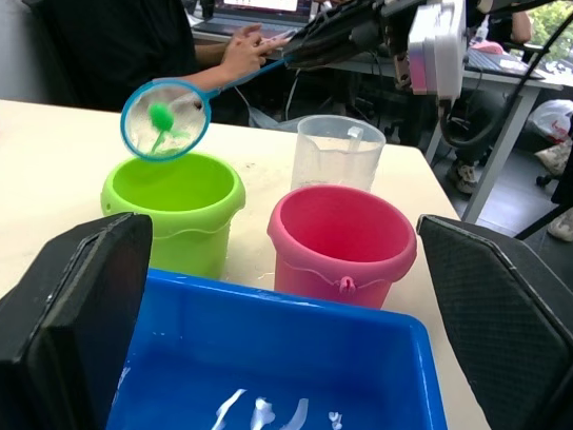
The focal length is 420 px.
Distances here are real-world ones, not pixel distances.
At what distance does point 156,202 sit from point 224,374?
15.9 cm

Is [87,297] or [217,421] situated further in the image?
[217,421]

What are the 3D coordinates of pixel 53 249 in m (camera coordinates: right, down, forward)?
(-0.040, 0.006, 0.070)

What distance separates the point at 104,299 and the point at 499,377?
0.066 metres

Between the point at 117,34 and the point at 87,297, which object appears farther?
the point at 117,34

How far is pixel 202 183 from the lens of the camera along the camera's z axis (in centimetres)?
36.3

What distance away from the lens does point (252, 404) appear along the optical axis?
0.260 metres

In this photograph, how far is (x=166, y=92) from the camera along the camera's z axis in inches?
13.00

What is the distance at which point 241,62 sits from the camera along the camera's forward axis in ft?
2.816

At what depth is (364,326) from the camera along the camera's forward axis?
24.7 cm

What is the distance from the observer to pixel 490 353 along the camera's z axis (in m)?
0.071

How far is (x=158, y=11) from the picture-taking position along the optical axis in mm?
908

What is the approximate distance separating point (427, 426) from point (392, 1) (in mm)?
240

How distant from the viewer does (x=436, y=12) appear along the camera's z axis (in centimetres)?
23.6

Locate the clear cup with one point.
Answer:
(336, 152)

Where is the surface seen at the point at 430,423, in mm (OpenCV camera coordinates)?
(67, 97, 196)

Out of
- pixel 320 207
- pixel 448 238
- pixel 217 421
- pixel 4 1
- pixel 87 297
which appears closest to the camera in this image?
pixel 87 297

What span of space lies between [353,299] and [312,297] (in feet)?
0.086
